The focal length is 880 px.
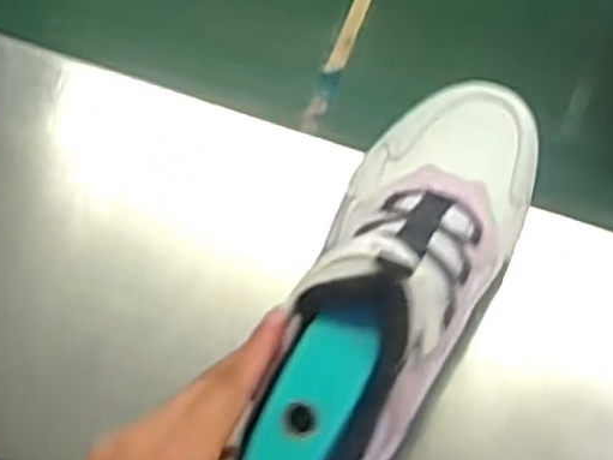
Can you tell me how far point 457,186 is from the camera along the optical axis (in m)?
0.438

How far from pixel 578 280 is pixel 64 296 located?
11.62 inches

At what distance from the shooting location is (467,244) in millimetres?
419

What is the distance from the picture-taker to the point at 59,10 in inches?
24.28

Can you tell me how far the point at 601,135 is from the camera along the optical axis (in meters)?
0.540

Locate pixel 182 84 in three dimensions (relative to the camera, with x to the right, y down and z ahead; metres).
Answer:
(-0.076, -0.090, 0.574)

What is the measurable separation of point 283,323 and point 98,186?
0.202 meters

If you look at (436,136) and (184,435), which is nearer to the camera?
(184,435)

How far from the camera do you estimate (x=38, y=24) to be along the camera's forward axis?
0.614 meters

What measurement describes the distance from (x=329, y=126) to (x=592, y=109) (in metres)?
0.164

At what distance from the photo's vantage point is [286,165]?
526mm

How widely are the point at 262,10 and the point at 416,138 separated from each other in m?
0.178

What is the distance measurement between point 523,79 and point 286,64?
151 millimetres

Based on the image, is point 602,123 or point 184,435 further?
point 602,123

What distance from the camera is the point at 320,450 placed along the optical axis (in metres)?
0.345

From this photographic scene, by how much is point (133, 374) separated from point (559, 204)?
0.895 ft

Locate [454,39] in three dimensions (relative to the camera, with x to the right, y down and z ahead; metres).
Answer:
(0.096, -0.121, 0.569)

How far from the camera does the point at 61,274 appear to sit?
20.27 inches

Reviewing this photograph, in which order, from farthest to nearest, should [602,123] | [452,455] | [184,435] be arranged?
1. [602,123]
2. [452,455]
3. [184,435]

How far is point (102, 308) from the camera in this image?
50.5 centimetres

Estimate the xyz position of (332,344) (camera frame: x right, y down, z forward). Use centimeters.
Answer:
(1.1, 4.6, 35.1)

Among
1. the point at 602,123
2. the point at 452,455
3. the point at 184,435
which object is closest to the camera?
the point at 184,435
